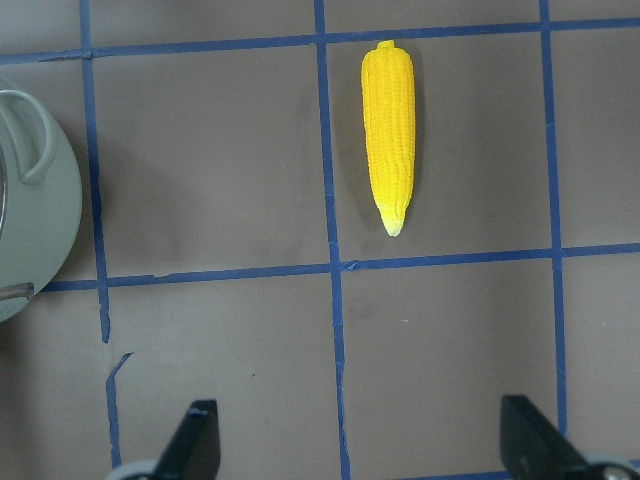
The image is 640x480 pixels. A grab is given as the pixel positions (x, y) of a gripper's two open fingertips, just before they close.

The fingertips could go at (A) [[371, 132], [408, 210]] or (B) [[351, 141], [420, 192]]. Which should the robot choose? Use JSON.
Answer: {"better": "B", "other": "finger_hits_object"}

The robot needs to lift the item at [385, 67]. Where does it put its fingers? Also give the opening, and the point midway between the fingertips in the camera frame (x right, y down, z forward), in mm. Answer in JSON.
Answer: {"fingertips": [[354, 146], [421, 145]], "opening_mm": 68, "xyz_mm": [68, -97, 471]}

